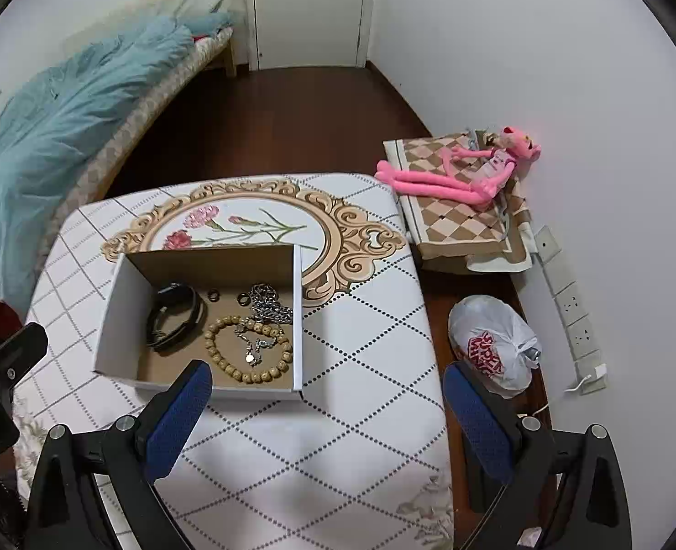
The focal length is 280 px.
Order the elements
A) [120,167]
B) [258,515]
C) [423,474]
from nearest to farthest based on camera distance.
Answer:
[258,515], [423,474], [120,167]

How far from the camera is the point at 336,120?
1293mm

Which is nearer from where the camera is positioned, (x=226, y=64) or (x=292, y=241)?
(x=292, y=241)

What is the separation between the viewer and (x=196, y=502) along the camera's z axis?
0.541 feet

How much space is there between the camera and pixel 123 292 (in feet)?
0.68

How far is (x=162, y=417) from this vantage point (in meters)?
0.07

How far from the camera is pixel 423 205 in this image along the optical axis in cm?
69.5

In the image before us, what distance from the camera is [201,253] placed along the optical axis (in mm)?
227

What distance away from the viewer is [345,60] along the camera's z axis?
177.4cm

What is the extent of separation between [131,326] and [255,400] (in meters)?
0.14

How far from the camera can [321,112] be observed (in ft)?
4.38

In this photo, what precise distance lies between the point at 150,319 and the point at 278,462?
0.19 metres

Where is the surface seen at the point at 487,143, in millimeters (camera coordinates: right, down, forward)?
(467, -410, 717)

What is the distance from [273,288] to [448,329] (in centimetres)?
60.4

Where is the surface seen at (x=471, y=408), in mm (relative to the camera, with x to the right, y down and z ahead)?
(48, 47, 84)

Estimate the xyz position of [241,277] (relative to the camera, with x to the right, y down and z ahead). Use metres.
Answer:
(-0.093, 0.002, 0.262)

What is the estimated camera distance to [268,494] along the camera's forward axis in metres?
0.18

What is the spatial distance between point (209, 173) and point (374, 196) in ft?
3.03

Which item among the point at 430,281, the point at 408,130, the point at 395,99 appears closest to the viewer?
the point at 430,281

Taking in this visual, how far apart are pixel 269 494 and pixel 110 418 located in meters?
0.18

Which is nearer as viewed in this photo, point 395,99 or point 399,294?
point 399,294

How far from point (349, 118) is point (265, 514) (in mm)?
1545
